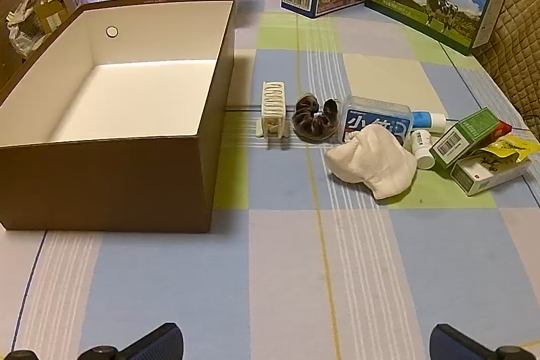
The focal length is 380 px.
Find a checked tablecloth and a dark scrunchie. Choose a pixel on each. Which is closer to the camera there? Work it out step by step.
Checked tablecloth: at (266, 269), depth: about 33.6 cm
Dark scrunchie: at (315, 119), depth: about 43.4 cm
Compare the depths: 33.6 < 43.4
Closer to the camera: checked tablecloth
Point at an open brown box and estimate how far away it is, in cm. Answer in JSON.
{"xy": [113, 177], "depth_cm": 27.9}
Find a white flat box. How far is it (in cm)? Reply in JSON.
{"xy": [490, 174], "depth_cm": 41.4}
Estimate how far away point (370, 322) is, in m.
0.314
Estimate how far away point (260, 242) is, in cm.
35.2
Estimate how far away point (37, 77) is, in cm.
34.9
